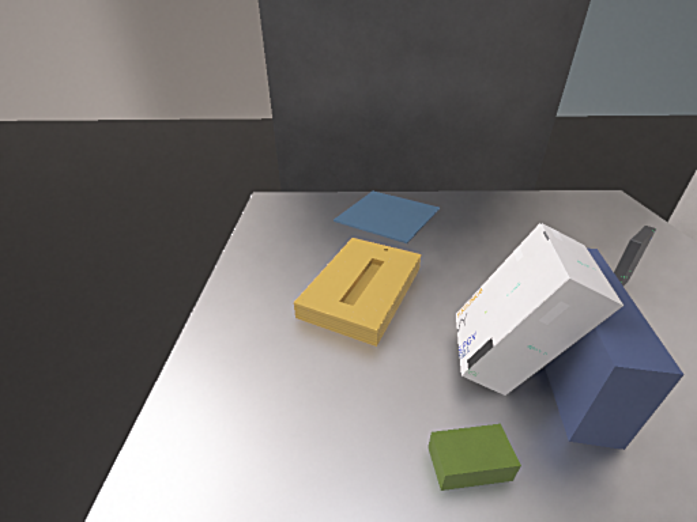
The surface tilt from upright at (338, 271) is 90°.
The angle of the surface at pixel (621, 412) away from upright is 0°.
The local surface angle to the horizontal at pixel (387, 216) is 0°.
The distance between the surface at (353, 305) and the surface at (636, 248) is 25.7 cm.
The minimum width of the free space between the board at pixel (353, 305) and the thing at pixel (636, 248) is 18.0 cm.
